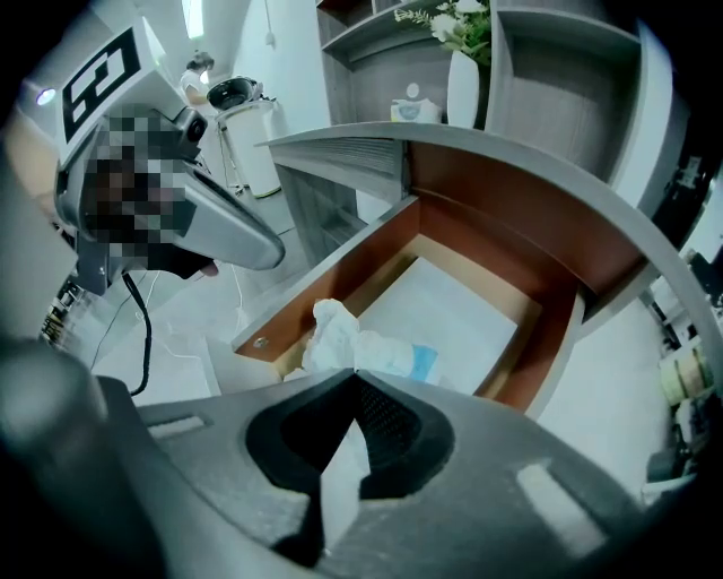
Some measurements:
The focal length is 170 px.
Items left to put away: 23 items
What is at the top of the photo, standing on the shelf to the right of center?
It is a white vase holding flowers and green leaves.

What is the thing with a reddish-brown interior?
An open drawer.

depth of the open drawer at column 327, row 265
About 0.15 m

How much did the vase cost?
I can't tell the vase's price from the photo.

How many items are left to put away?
There are 23 items left to put away.

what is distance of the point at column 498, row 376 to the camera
About 0.11 m

